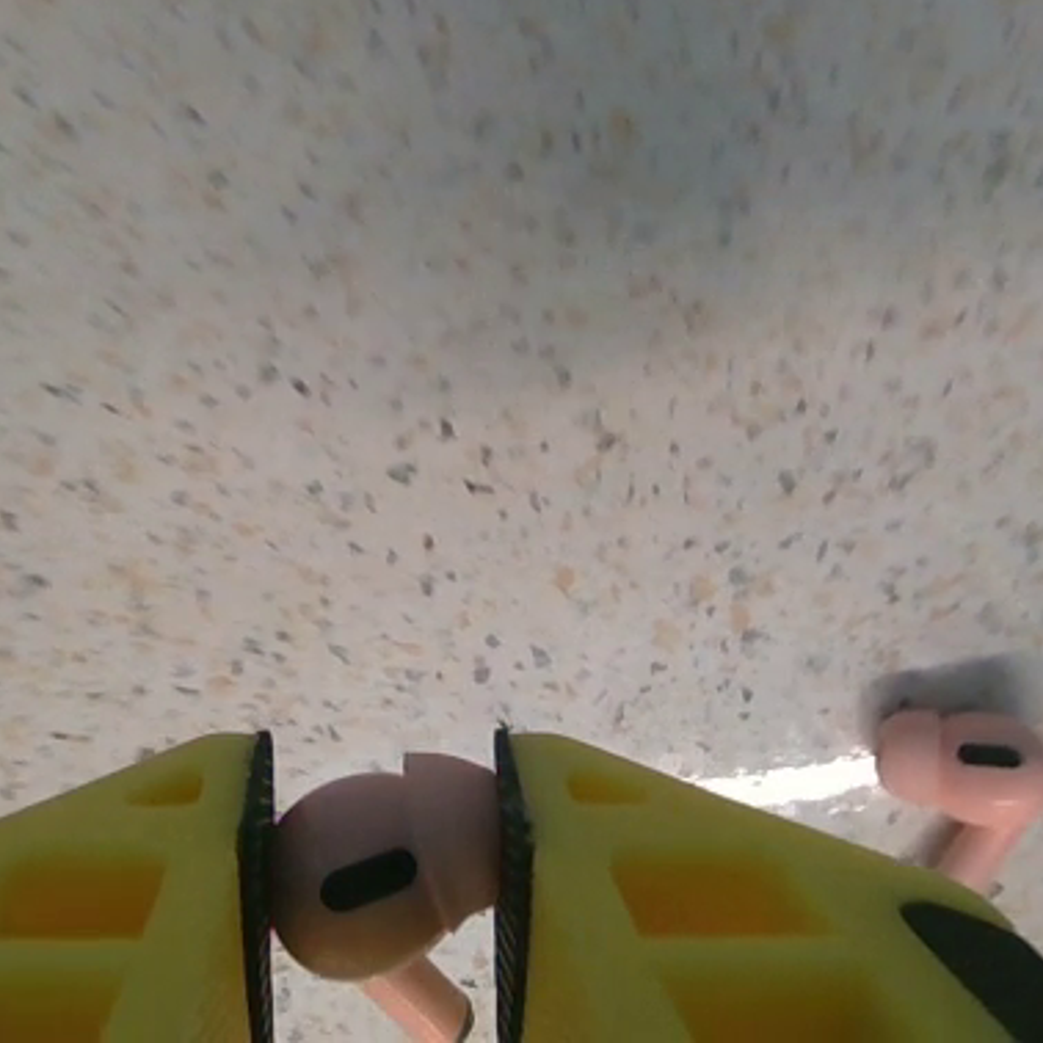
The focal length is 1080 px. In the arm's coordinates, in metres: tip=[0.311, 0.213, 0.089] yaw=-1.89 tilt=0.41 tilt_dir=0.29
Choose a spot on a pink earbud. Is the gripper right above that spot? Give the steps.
Pink earbud: pixel (980, 768)
Spot straight below the gripper: (384, 793)
Gap right in the image ≈ 0.066 m
Gap up in the image ≈ -0.024 m (measured in the arm's xy plane; from this camera angle, the point appears above the landing spot)
Image right, in the arm's axes = (cos(yaw), sin(yaw)) = (cos(-1.89), sin(-1.89)) = (-0.314, -0.949)
Image up, in the arm's axes = (-sin(yaw), cos(yaw)) = (0.949, -0.314)
Move = gap right × image right + gap up × image up = 0.066 × (-0.314, -0.949) + (-0.024) × (0.949, -0.314) = (-0.043, -0.055) m
Target = tip + move = (0.311, 0.213) + (-0.043, -0.055) = (0.268, 0.158) m
Distance to move = √((-0.043)² + (-0.055)²) = 0.070 m
Lined up (within 0.02 m)? 0.070 ≥ 0.02, so no
